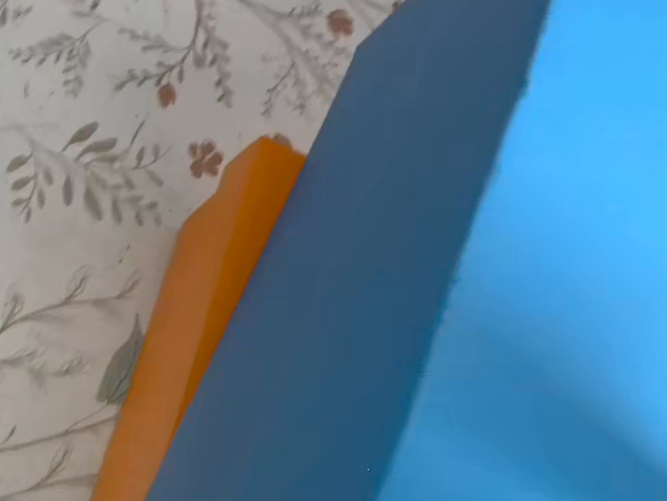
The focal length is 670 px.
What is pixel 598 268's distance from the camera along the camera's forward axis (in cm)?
8.7

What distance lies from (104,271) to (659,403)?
246 millimetres

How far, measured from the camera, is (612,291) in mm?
87

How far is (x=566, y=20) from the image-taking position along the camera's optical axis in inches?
3.74

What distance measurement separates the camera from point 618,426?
3.28 inches

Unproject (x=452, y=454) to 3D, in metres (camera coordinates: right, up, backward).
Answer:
(0.014, -0.021, -0.074)

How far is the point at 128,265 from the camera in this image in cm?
29.5

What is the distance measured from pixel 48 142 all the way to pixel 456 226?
0.245 m

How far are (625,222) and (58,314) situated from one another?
0.797 feet

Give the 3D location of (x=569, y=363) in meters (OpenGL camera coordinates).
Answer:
(0.030, -0.013, -0.082)

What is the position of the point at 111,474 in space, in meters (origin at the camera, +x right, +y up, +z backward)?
(-0.079, -0.076, -0.258)

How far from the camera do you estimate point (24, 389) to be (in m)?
0.273

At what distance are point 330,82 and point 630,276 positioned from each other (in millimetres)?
276

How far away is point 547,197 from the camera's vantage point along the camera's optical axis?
0.281 ft

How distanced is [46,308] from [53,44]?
0.104m

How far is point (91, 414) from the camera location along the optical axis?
281mm

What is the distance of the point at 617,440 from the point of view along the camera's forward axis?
0.272ft
